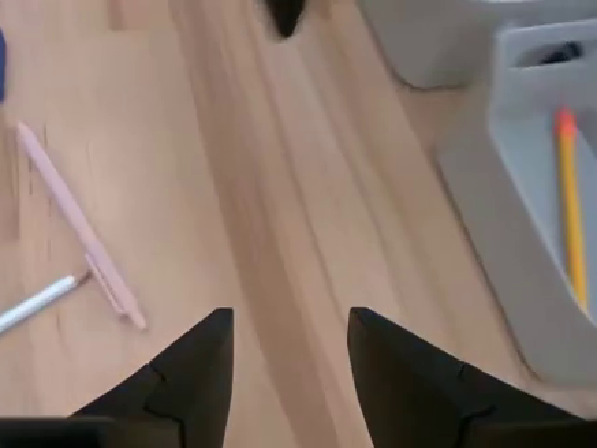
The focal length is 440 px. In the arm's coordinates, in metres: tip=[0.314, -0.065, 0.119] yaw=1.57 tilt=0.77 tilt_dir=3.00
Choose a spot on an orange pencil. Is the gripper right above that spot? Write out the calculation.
Orange pencil: at (570, 205)
Going straight down, the gripper lands at: (241, 382)
Gap right in the image ≈ 0.213 m
Gap up in the image ≈ 0.113 m
Image right, in the arm's axes = (cos(yaw), sin(yaw)) = (cos(1.57), sin(1.57)) = (0.001, 1.000)
Image up, in the arm's axes = (-sin(yaw), cos(yaw)) = (-1.000, 0.001)
Move = gap right · image right + gap up · image up = 0.213 · (0.001, 1.000) + 0.113 · (-1.000, 0.001) = (-0.113, 0.213) m
Target = tip + move = (0.314, -0.065) + (-0.113, 0.213) = (0.201, 0.148) m
Length of the move = √((-0.113)² + 0.213²) = 0.241 m
Lined up (within 0.02 m)? 0.241 ≥ 0.02, so no
